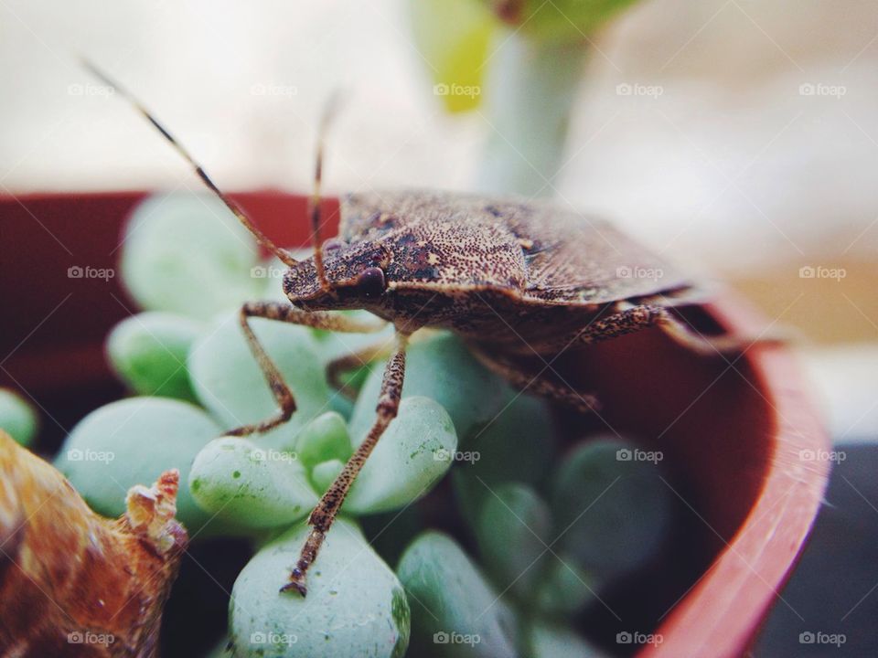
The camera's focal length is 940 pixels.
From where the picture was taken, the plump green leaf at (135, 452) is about 26 millimeters away.
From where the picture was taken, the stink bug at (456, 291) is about 30 millimeters away.
